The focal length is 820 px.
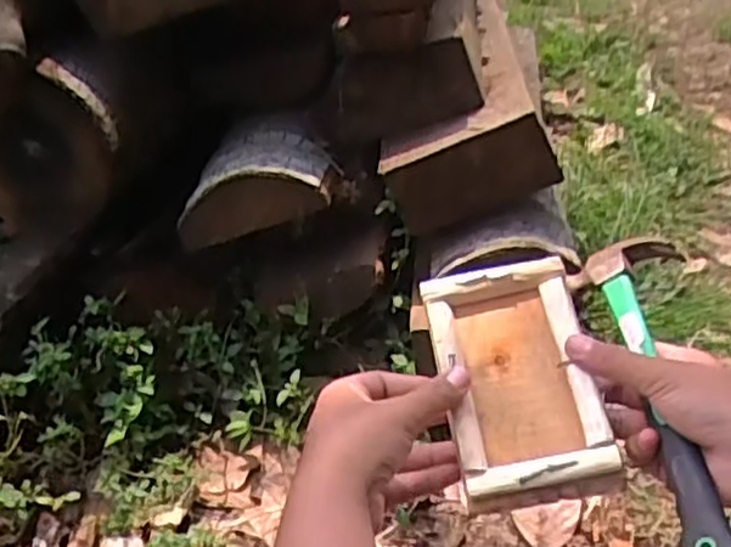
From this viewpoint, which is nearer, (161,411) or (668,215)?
(161,411)

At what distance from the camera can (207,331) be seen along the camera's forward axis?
4.031ft

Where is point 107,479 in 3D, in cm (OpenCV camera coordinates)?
(-31.2, 25.0, 100.1)

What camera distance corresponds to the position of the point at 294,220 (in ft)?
3.832

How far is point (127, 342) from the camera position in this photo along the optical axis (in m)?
1.149

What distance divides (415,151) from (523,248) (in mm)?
213

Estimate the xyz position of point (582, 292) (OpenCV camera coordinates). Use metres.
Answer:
(0.169, 0.015, 0.644)

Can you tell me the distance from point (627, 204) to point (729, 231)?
413 mm

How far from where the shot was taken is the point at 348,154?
1.220 meters

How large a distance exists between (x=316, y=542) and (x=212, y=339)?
84.1 centimetres

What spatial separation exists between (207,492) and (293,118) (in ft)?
1.847

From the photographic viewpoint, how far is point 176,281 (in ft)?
4.343

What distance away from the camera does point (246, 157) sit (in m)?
1.131

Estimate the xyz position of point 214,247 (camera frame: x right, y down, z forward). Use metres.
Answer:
(-0.223, -0.039, 1.217)

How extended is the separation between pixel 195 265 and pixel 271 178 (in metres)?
0.231

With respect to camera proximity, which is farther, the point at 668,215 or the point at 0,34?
the point at 668,215

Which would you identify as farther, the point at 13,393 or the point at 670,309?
the point at 670,309

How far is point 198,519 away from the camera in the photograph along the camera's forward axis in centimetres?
109.9

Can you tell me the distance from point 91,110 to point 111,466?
0.484 meters

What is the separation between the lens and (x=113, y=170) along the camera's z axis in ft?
3.692

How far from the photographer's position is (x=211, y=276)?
4.207ft

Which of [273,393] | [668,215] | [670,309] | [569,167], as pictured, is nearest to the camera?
[273,393]

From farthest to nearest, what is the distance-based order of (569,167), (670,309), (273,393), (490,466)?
(569,167), (670,309), (273,393), (490,466)
